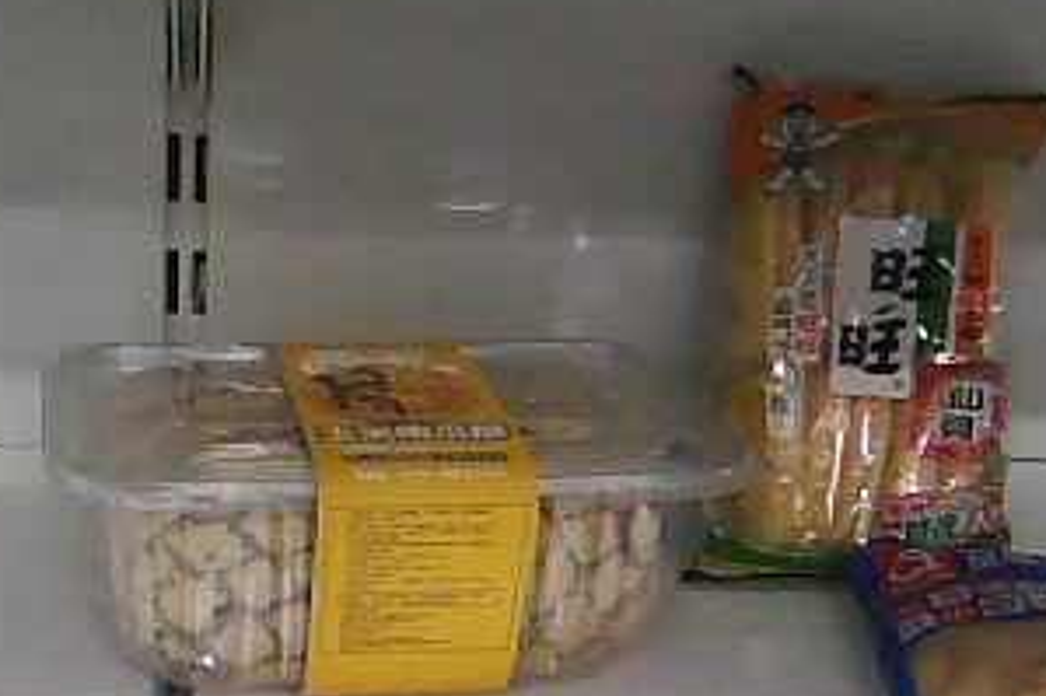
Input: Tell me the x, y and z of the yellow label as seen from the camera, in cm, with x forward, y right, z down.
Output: (54.7, 3.0, -0.6)
